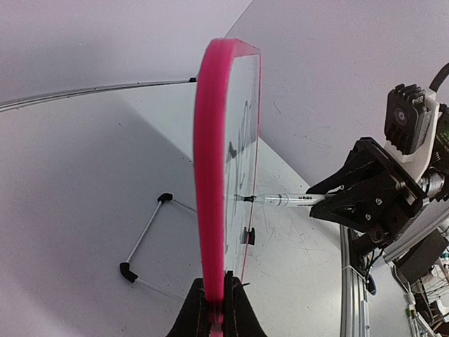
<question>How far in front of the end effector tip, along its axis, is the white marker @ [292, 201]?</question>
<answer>About 8.0 cm along the axis.</answer>
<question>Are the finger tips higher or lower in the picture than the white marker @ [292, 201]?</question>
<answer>The finger tips are lower in the picture.</answer>
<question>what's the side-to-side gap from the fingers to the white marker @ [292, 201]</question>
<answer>My estimate is 5.4 cm right.</answer>
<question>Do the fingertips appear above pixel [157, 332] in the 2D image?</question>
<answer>Yes.</answer>
